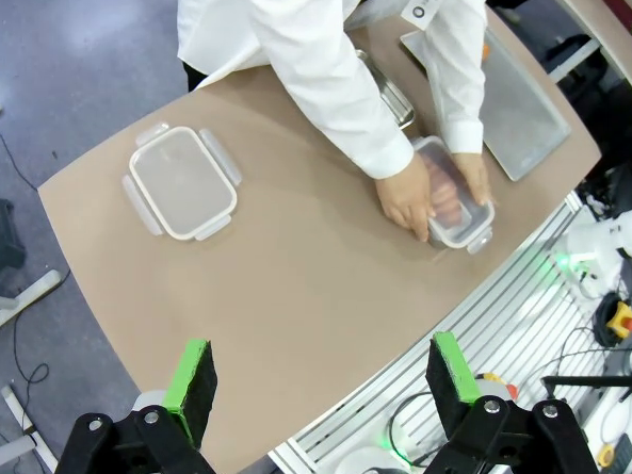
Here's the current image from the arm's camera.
Which lies at the greater depth: the spot at (599, 28) or the spot at (401, 244)? The spot at (599, 28)
Quick one: depth of the spot at (336, 419)? Roughly 70.5 cm
is the spot at (268, 148) nearer to camera compared to the spot at (35, 283)
(Y/N) Y
